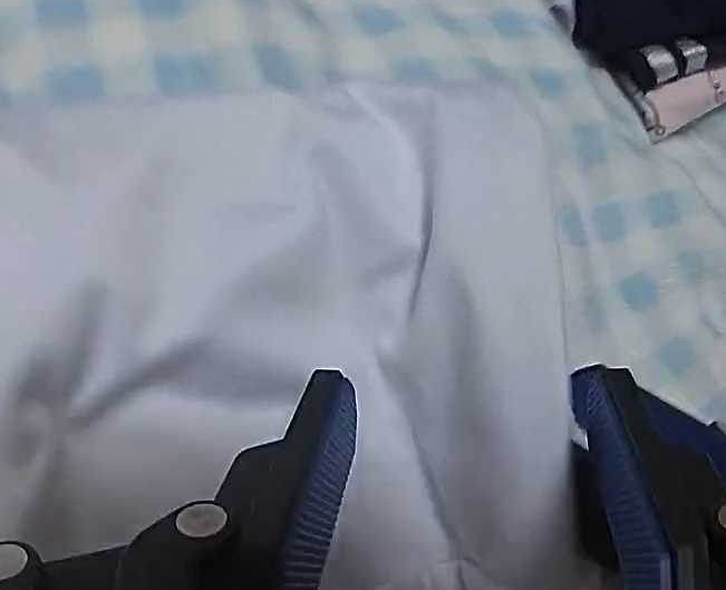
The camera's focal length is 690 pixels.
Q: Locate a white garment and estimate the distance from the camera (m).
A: [58, 364], 0.115m
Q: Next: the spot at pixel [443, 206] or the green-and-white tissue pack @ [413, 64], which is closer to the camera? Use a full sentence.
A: The camera can't see the green-and-white tissue pack from here.
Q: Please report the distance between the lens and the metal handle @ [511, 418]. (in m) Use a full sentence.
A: I don't see a metal handle.
